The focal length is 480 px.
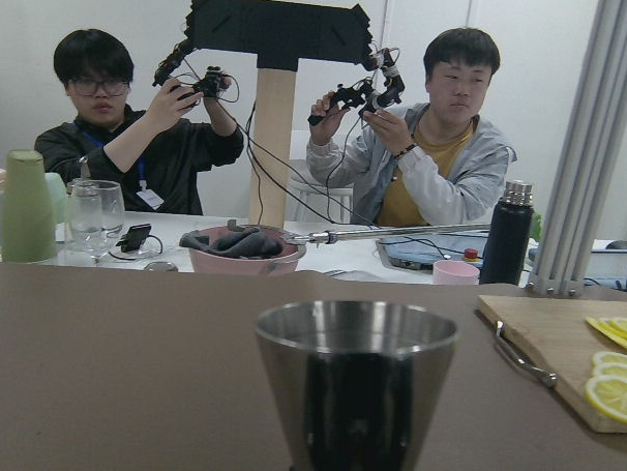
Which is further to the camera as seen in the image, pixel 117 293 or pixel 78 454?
pixel 117 293

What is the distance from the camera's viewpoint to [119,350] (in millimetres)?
448

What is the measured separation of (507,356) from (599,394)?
0.10 m

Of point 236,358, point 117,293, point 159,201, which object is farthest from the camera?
point 159,201

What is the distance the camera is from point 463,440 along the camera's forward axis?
0.37 meters

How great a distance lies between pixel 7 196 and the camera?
65.3 centimetres

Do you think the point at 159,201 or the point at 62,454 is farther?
the point at 159,201

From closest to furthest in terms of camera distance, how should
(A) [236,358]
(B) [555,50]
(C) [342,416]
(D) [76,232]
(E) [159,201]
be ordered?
(C) [342,416]
(A) [236,358]
(D) [76,232]
(E) [159,201]
(B) [555,50]

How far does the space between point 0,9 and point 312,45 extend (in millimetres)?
1849

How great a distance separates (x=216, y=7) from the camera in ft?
3.60

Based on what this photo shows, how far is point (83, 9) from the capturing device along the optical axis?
2.20 metres

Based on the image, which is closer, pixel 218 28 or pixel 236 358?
pixel 236 358

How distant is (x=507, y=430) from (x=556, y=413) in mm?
59

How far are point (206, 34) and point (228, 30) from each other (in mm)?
52

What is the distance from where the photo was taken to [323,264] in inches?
40.79

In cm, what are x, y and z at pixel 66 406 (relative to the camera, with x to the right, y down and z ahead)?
(-18.9, 13.1, 36.7)

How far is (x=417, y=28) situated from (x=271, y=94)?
1570 mm

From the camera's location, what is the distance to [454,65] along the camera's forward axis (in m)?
1.30

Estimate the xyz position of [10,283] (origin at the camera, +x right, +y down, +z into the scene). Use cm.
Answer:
(-35.7, 5.6, 56.2)

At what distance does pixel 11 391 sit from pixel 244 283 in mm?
297

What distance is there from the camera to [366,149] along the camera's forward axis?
5.371 feet

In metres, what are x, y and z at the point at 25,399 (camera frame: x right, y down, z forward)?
(-0.224, 0.127, 0.370)

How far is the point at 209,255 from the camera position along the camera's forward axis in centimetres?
73.2
